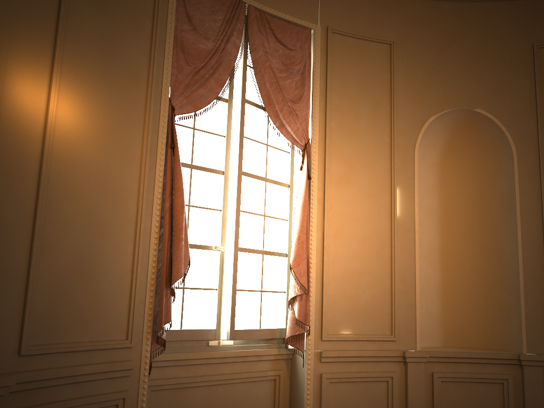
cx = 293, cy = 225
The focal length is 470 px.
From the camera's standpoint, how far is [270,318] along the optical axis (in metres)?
3.92

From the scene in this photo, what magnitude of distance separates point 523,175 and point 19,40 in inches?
160

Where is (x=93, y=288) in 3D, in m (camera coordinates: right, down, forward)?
(-1.19, 0.37, 2.80)

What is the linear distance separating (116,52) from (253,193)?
4.78 feet

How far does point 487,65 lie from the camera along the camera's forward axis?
456cm

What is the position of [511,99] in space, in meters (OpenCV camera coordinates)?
(2.08, -1.21, 4.48)

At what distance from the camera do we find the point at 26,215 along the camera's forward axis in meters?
2.48

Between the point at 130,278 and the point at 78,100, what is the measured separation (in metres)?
1.12

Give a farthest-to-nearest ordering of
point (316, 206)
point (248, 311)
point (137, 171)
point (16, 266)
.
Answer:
point (316, 206) > point (248, 311) > point (137, 171) > point (16, 266)

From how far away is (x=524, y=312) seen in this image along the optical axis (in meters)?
4.17

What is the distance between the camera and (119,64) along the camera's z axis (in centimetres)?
305

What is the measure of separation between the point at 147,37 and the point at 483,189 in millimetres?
3391

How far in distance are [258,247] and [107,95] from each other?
1.62m

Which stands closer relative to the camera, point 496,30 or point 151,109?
point 151,109

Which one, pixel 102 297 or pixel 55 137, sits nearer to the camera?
pixel 55 137

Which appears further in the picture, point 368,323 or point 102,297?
point 368,323

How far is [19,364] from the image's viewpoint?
2.41 m

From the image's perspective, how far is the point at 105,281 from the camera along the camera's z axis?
9.41 feet

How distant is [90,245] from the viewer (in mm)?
2800

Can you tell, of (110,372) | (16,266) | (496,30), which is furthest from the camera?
(496,30)

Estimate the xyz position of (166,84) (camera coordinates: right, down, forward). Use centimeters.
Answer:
(-90, -100, 333)

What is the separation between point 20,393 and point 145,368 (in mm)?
765

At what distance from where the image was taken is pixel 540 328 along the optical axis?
4125 millimetres
